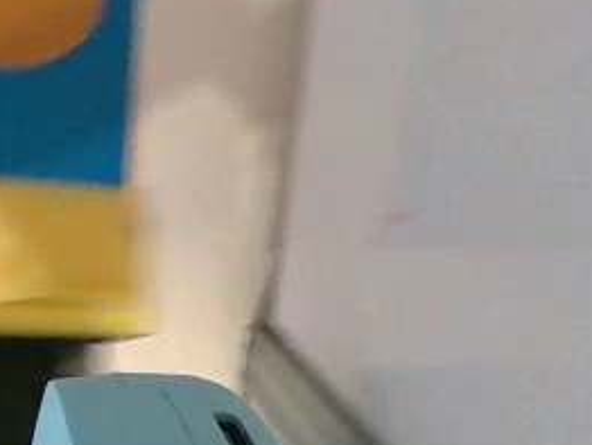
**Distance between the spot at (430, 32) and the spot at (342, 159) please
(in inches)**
Approx. 5.4 inches

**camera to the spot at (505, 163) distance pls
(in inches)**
Approx. 18.9 inches

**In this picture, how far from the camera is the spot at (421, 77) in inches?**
Approx. 22.1 inches

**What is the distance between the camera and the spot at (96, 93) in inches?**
Approx. 28.7 inches

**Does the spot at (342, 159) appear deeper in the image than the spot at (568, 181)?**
Yep

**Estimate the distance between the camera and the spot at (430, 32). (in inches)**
Approx. 21.8 inches

